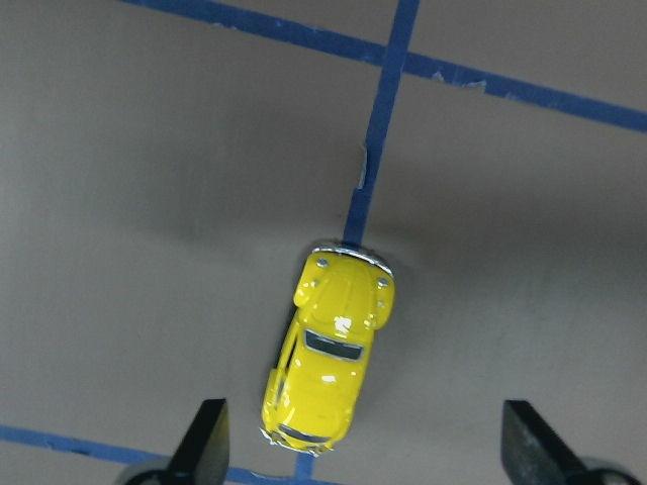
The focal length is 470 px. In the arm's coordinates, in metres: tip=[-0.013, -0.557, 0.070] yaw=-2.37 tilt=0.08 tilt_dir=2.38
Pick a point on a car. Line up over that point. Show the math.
Car: at (345, 293)
Where the gripper would land: (353, 341)
Gap right in the image ~ -0.003 m
Gap up in the image ~ 0.021 m
Image right, in the arm's axes = (cos(yaw), sin(yaw)) = (cos(-2.37), sin(-2.37)) = (-0.717, -0.697)
Image up, in the arm's axes = (-sin(yaw), cos(yaw)) = (0.697, -0.717)
Move = gap right * image right + gap up * image up = -0.003 * (-0.717, -0.697) + 0.021 * (0.697, -0.717) = (0.017, -0.013) m
New position = tip + move = (-0.013, -0.557) + (0.017, -0.013) = (0.004, -0.570) m
Distance to move = sqrt(0.017**2 + (-0.013)**2) = 0.021 m
Lined up before the move (within 0.02 m)? 0.021 >= 0.02, so no
